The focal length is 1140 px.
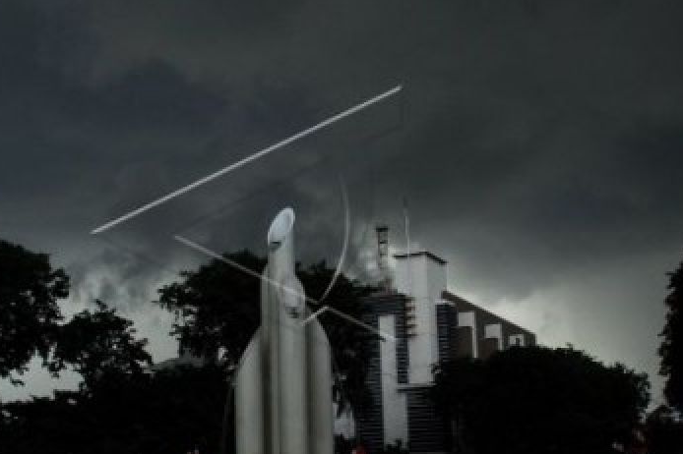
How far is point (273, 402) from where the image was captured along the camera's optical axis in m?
38.6

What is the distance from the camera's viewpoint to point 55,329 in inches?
1998

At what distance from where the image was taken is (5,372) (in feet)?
165

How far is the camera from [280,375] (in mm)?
38379

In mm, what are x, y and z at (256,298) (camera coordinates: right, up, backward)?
(-4222, -3544, -56110)

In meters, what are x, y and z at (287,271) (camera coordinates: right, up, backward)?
(-1.86, -1.55, -39.19)

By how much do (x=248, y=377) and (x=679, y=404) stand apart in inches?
1119

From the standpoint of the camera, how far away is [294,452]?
124ft

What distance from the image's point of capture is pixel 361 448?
5416 centimetres

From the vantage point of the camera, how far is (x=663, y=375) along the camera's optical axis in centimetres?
5606

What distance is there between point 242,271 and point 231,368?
543 centimetres

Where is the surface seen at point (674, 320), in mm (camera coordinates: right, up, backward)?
(14827, -4213, -52195)

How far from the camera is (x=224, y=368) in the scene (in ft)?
194

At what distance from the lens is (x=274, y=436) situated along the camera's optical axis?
38.4 meters

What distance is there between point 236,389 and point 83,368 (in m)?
15.8
